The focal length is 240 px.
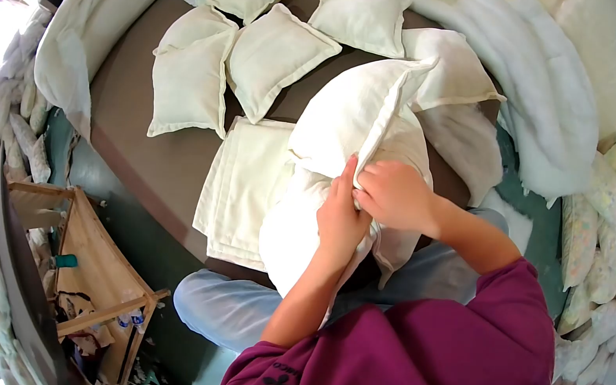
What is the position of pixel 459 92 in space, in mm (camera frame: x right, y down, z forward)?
(421, -278, 532)

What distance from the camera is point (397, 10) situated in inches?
22.41

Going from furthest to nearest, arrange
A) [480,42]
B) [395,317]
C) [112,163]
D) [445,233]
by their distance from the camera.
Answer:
1. [112,163]
2. [480,42]
3. [395,317]
4. [445,233]

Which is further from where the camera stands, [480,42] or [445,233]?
[480,42]

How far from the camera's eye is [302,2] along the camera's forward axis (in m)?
0.735

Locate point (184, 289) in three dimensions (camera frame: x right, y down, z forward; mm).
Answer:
(-309, 241, 509)

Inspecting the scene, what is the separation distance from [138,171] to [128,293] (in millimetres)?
623

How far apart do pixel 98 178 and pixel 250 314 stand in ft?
4.592

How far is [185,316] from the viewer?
1.596ft

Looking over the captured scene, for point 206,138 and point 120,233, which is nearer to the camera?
point 206,138

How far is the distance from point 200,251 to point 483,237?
70.4cm

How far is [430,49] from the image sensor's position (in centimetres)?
50.5

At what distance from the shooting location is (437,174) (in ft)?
2.016

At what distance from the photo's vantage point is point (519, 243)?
32.60 inches

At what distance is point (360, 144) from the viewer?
0.371m

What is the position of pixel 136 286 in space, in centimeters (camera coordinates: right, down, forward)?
(-78.2, 42.9, 83.1)

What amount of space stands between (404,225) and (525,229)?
45.52 inches

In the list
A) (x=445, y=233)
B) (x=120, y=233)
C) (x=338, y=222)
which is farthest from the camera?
(x=120, y=233)

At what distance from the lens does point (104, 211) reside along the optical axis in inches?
42.67

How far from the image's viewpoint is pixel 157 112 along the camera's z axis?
0.620 meters

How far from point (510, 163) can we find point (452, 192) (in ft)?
2.389

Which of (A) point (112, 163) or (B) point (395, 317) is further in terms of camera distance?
(A) point (112, 163)

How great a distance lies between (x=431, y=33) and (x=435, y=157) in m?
0.375
